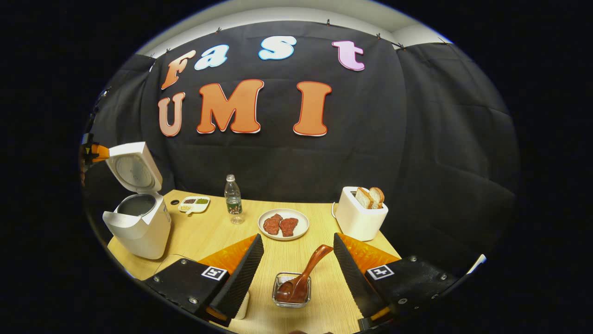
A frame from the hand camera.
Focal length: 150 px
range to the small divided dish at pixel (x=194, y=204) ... 23 in
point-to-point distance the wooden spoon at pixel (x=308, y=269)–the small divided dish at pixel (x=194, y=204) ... 25 in
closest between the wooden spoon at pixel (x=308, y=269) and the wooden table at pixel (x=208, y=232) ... The wooden spoon
